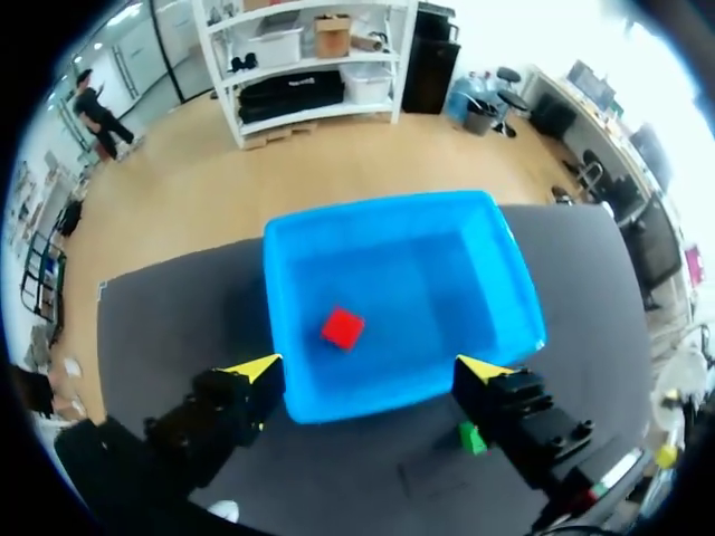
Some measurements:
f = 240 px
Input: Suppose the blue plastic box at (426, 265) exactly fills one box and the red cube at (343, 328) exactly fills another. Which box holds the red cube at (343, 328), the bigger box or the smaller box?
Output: The smaller box
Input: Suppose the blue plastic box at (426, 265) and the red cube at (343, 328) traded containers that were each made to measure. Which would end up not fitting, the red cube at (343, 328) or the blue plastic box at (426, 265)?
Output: The blue plastic box
